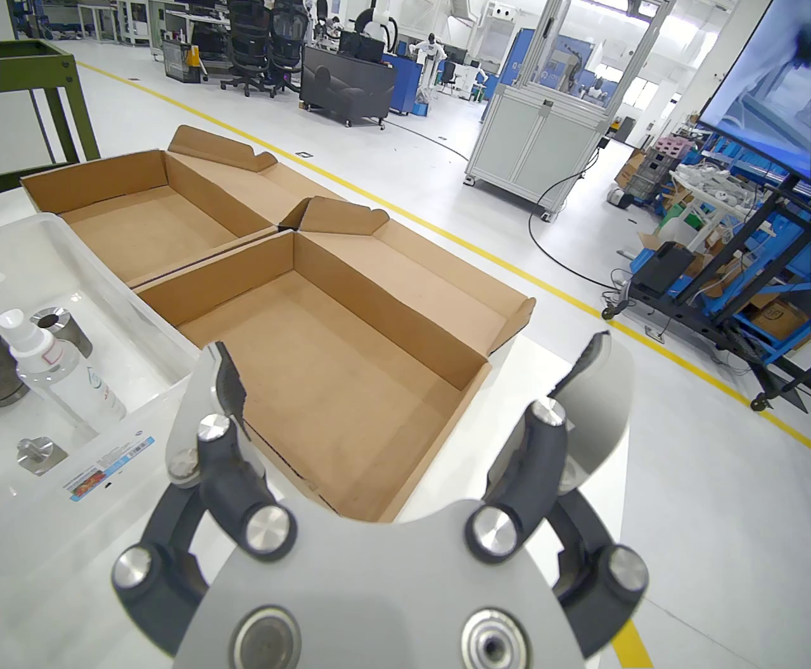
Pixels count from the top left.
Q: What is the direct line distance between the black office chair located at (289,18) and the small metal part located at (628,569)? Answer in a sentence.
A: They're about 4.742 meters apart.
